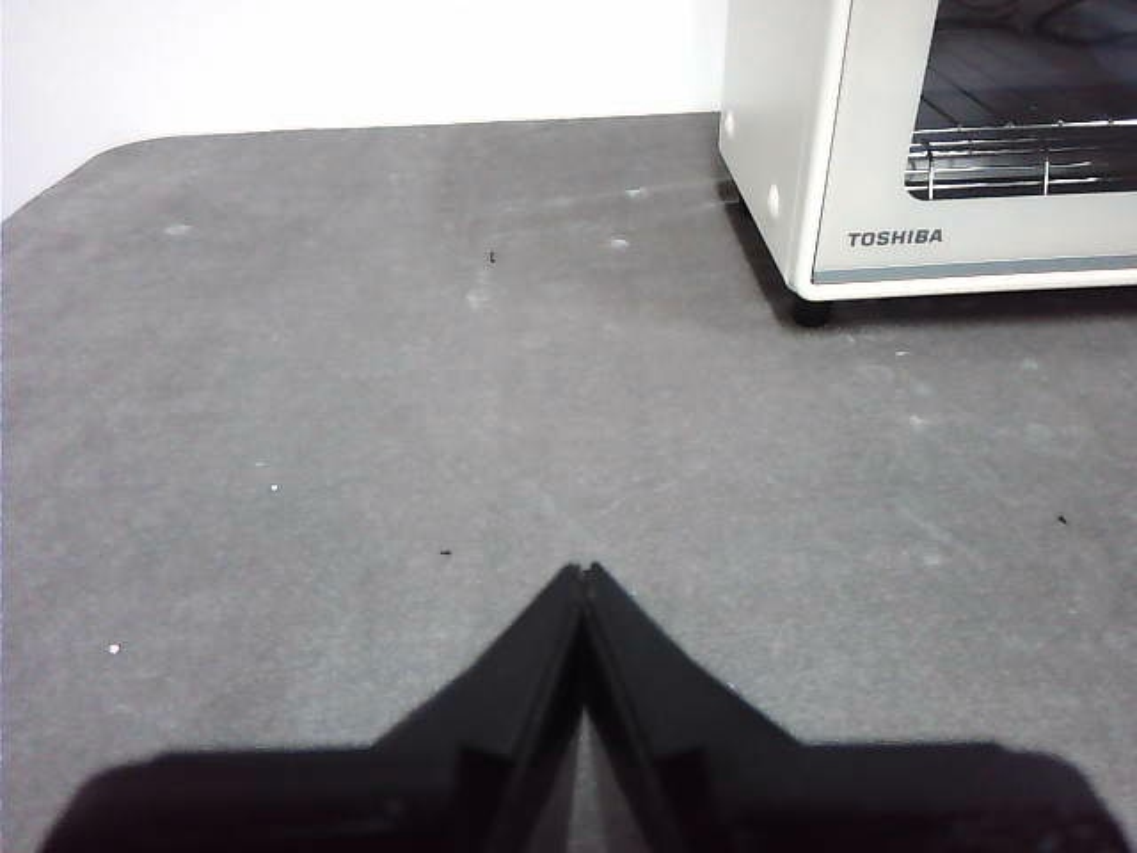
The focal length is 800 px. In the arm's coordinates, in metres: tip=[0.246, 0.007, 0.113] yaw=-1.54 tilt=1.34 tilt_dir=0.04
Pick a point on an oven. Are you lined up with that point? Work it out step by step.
Oven: pixel (944, 144)
Going straight down, the gripper lands: below the picture
Gap right in the picture ≈ 0.147 m
Gap up in the picture ≈ 0.253 m
Picture right, in the arm's axes = (cos(yaw), sin(yaw)) = (cos(-1.54), sin(-1.54)) = (0.031, -1.000)
Picture up, in the arm's axes = (-sin(yaw), cos(yaw)) = (1.000, 0.031)
Move = gap right × picture right + gap up × picture up = 0.147 × (0.031, -1.000) + 0.253 × (1.000, 0.031) = (0.258, -0.139) m
New position = tip + move = (0.246, 0.007) + (0.258, -0.139) = (0.504, -0.132) m
Length of the move = √(0.258² + (-0.139)²) = 0.293 m
Lined up (within 0.02 m)? 0.293 ≥ 0.02, so no
